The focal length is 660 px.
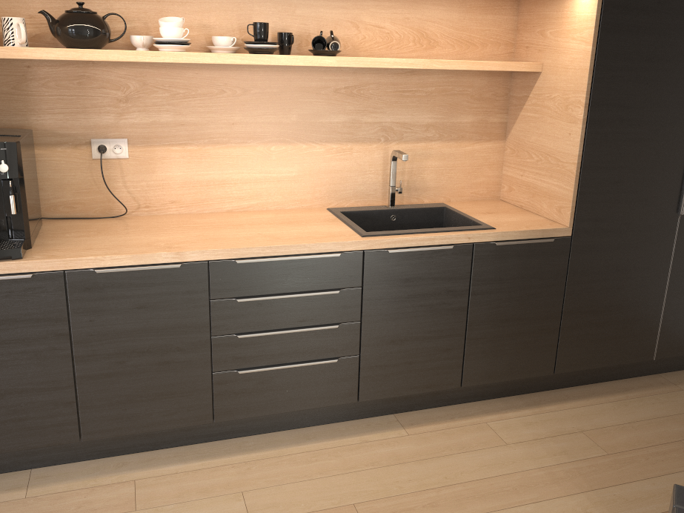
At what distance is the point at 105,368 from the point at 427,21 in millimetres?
2085

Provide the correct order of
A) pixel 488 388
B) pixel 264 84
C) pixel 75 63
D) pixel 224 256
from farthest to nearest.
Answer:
1. pixel 488 388
2. pixel 264 84
3. pixel 75 63
4. pixel 224 256

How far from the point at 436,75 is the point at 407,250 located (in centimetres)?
98

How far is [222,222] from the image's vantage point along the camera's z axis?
2.85 metres

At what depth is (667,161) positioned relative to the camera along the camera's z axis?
9.86ft

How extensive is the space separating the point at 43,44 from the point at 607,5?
229cm

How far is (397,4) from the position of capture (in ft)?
9.86

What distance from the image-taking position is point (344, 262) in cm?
265

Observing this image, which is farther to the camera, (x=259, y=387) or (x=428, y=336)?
(x=428, y=336)

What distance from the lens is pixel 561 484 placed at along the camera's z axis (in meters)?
2.54

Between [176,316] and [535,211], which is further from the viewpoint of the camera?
[535,211]

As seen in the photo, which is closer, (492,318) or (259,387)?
(259,387)

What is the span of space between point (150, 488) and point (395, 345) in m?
1.12

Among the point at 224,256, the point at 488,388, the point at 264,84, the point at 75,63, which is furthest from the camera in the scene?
the point at 488,388

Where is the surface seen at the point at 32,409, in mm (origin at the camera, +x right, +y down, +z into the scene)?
(-1135, 562, 2436)

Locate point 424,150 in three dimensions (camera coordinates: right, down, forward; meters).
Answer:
(0.41, -0.53, 3.26)

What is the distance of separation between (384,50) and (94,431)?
2.06 meters

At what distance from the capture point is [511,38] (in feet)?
10.6

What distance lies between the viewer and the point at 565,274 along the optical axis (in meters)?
3.01

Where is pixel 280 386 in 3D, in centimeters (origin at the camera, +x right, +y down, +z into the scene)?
(-25, 54, 273)

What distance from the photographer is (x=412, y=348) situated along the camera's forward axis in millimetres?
2870

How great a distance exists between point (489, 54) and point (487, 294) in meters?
1.21

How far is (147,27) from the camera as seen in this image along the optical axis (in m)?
2.72
